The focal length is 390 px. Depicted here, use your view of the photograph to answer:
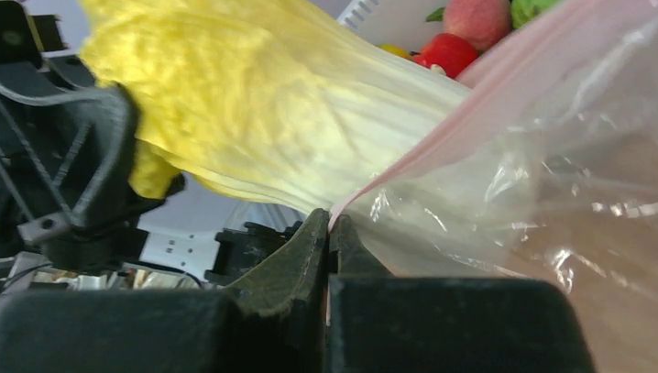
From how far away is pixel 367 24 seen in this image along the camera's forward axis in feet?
1.486

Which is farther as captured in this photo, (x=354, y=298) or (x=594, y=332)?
(x=594, y=332)

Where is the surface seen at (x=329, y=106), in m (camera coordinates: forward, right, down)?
(0.148, 0.000, -0.030)

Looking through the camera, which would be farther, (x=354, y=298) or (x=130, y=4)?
(x=130, y=4)

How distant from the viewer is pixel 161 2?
0.471ft

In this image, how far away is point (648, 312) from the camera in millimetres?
269

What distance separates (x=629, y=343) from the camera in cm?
27.4

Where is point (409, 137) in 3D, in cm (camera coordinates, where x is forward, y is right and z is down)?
(14.5, 3.0, -1.9)

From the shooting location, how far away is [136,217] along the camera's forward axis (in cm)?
21.5

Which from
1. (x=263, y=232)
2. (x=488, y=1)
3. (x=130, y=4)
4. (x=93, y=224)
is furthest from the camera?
(x=263, y=232)

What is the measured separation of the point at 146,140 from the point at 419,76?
112 mm

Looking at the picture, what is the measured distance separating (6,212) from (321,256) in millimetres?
250

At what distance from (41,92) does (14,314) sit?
0.206 meters

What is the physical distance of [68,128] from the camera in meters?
0.196

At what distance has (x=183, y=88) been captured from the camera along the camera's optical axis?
0.150m

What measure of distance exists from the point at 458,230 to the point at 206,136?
104 millimetres

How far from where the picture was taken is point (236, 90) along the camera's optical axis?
149mm

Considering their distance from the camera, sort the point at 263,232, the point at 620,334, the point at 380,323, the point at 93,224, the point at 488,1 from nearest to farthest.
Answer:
the point at 380,323 < the point at 93,224 < the point at 620,334 < the point at 488,1 < the point at 263,232

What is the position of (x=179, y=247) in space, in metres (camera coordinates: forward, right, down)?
(0.472, -0.175, 0.072)

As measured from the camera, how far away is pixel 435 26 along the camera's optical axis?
0.458 metres

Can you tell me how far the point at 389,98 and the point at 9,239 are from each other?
267 mm

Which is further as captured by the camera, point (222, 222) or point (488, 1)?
point (222, 222)

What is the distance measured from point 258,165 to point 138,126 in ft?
0.161
